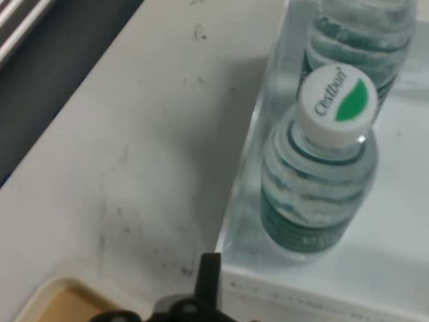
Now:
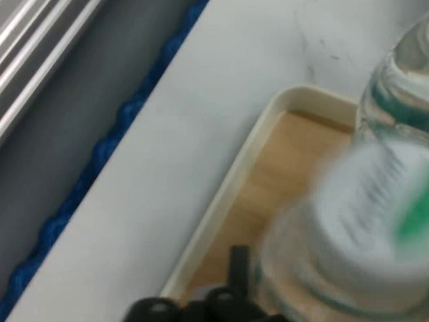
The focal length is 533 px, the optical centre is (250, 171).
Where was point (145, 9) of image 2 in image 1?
[35, 83]
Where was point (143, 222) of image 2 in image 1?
out of view
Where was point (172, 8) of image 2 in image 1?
[72, 74]
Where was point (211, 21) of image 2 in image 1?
[27, 177]
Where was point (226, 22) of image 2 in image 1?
[41, 179]
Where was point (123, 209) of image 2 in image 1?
out of view
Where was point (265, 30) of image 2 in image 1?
[75, 192]
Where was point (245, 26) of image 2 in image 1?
[57, 185]
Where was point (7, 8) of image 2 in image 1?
out of view
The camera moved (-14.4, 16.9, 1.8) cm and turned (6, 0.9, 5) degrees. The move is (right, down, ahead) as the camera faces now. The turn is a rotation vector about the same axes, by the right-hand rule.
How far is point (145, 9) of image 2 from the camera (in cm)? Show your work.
Match in image 1: (35, 83)
Lens distortion: small
With the camera's turn undone = (35, 83) rotated by (-6, -0.9, -5) degrees = (23, 158)
Parallax in y = 158 − 9 = 149 px
Pixels from centre = 158 − 171 = -13 px
Depth = (focal length × move down − pixels from centre × move ahead) ÷ parallax = (533 × 16.9 − (-13) × 1.8) ÷ 149 = (9007.7 − (-23.4)) ÷ 149 = 9031.1 ÷ 149 = 60.6 cm
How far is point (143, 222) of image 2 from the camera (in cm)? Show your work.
Match in image 1: out of view, so can't triangulate
Estimated depth ≈ 31.6 cm
